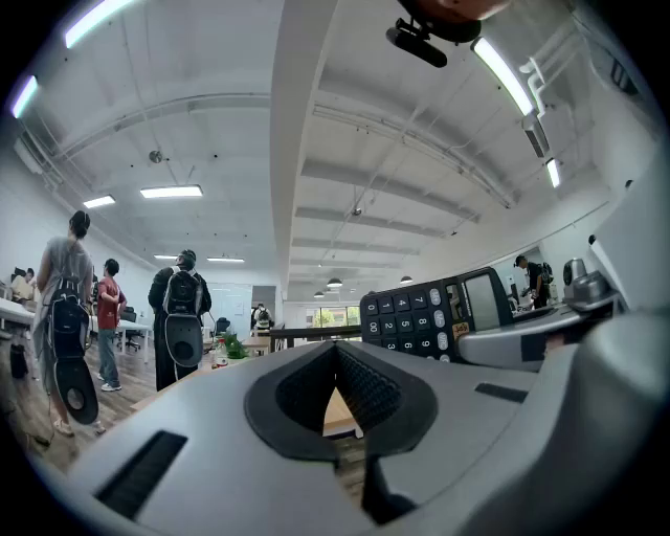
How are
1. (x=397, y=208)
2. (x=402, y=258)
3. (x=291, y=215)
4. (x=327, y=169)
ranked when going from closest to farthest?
(x=291, y=215)
(x=327, y=169)
(x=397, y=208)
(x=402, y=258)

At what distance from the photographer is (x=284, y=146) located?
2.947 ft

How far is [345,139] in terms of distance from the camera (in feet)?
7.50

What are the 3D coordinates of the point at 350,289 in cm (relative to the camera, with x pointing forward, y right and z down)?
(768.5, 74.9, 115.9)

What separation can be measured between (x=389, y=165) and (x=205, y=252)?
24.219 ft

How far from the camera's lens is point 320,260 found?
7088 mm

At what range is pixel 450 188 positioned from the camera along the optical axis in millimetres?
3356

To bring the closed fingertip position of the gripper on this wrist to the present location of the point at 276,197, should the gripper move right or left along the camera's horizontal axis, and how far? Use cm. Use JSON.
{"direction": "left", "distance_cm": 55.5}

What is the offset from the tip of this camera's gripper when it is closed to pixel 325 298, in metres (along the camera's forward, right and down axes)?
(6.965, -0.459, 1.447)

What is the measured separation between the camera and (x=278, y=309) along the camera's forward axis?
6362 millimetres

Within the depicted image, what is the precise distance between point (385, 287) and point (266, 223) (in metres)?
6.30

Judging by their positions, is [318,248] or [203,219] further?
[318,248]

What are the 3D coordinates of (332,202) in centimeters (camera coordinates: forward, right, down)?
(403.1, -6.9, -169.3)

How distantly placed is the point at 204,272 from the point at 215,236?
192.6 cm

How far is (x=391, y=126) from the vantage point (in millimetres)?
1773

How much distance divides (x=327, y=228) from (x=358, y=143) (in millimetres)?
3021

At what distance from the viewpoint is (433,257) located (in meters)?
6.49

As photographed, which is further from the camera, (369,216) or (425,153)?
(369,216)

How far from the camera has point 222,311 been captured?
5.40m

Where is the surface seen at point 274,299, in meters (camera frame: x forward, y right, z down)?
(6.319, -2.527, 1.430)

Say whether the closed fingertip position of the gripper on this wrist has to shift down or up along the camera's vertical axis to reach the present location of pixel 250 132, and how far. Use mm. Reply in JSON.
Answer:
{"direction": "up", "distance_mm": 2268}

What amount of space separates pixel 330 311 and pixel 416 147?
641.0 centimetres

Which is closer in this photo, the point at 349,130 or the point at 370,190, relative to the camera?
the point at 349,130

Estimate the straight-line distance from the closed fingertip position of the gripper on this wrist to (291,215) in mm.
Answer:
1740

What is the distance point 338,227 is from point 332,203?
1.15m

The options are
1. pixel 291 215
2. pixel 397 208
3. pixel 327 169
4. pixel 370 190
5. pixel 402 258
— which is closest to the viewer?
pixel 291 215

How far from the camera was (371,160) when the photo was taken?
272.3cm
